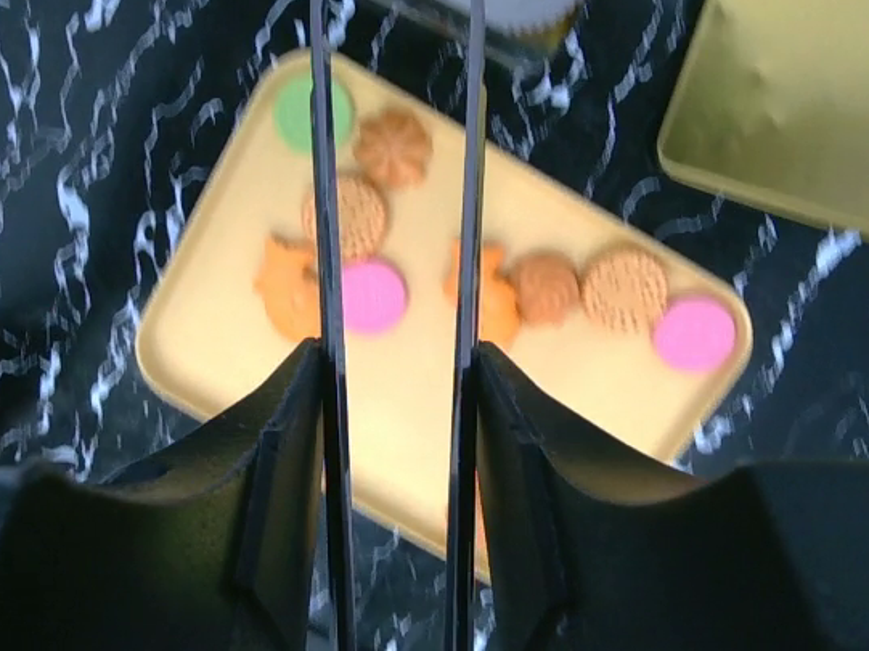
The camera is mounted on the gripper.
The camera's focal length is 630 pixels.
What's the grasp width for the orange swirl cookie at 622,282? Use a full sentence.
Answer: The width of the orange swirl cookie at 622,282 is 4.6 centimetres.
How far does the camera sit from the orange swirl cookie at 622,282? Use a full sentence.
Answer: The camera sees the orange swirl cookie at 622,282 at a depth of 34.4 centimetres.
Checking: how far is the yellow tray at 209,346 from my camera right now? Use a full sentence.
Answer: In this image, the depth of the yellow tray at 209,346 is roughly 37.7 centimetres.
